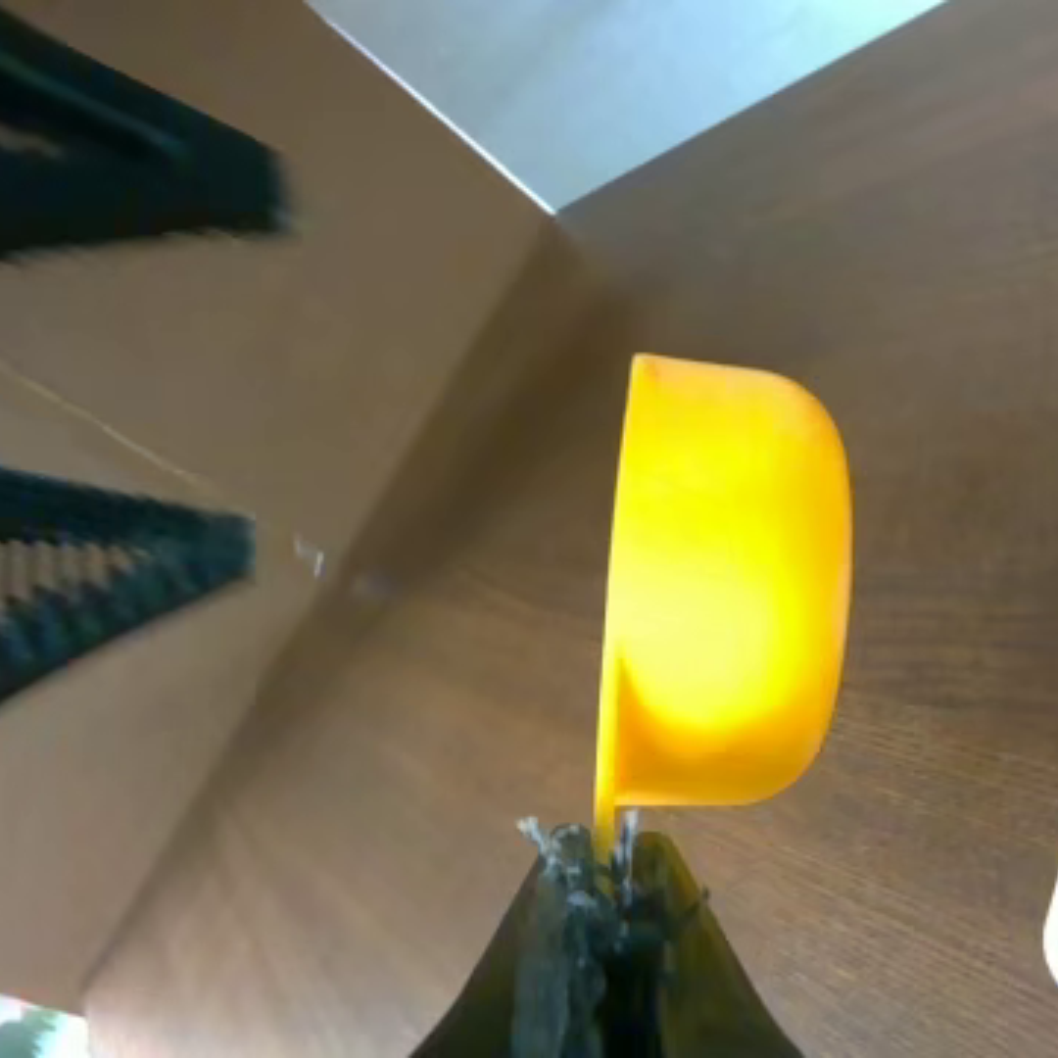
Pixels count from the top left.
How far does the small yellow scoop at (733, 512) extend at its longest, in centimeters? Return JSON.
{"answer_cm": 5}
Let me know the depth of the small yellow scoop at (733, 512). [centimeters] Return JSON.
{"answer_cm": 10}
